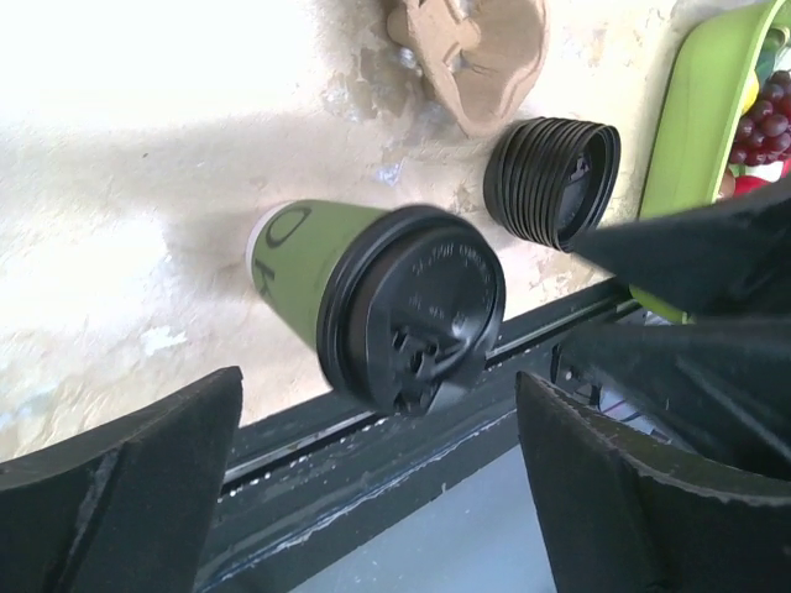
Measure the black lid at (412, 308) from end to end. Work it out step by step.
Real span ≈ 7.9 cm
Opposite edges: (372, 405), (452, 215)
Span in the image = √((452 - 372)² + (405 - 215)²) = 206 px
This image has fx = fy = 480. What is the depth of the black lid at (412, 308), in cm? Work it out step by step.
Depth = focal length · real span / span in the image = 480 · 7.9 / 206 = 18.4 cm
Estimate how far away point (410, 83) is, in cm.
29.1
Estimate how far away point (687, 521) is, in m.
0.06
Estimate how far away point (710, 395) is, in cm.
15.6
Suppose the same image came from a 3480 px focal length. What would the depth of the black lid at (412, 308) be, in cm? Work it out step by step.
Depth = focal length · real span / span in the image = 3480 · 7.9 / 206 = 133.5 cm
